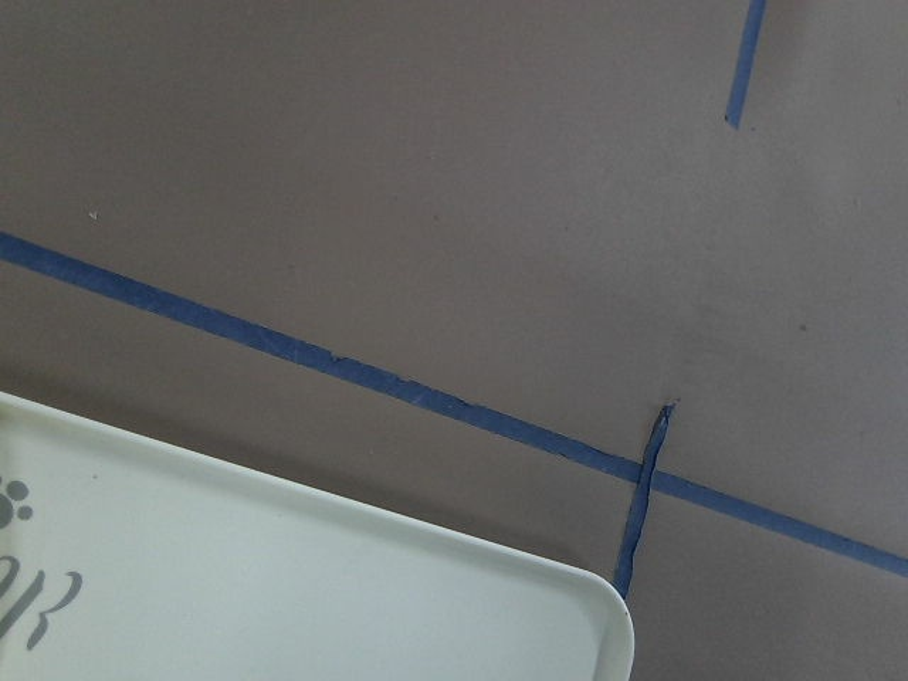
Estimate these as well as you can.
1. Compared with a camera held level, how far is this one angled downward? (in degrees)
70
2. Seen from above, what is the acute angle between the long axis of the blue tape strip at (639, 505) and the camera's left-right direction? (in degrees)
72
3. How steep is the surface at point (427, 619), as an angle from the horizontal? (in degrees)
0
